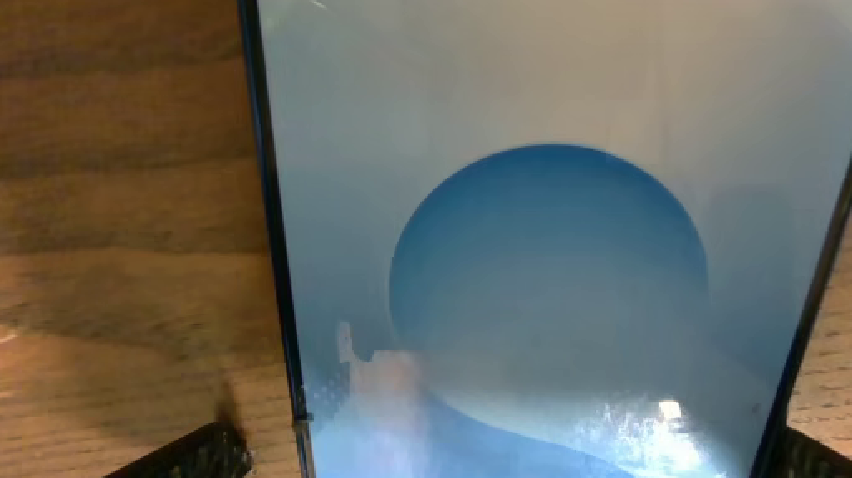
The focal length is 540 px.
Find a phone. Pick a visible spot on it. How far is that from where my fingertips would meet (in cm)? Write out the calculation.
Where the fingertips would meet: pixel (499, 455), depth ≈ 9.5 cm
Phone: pixel (563, 138), depth ≈ 7.0 cm
Ahead = object depth - fingertip depth = 7.0 - 9.5 = -2.5 cm
Right of the fingertips ≈ 0.9 cm
Down from the fingertips ≈ -5.0 cm
Straight-line distance = sqrt(ahead^2 + right^2 + down^2) = sqrt((-2.5)^2 + 0.9^2 + (-5.0)^2) = 5.7 cm
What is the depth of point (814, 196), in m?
0.074
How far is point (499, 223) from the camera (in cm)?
7.5
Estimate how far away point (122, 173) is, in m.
0.075
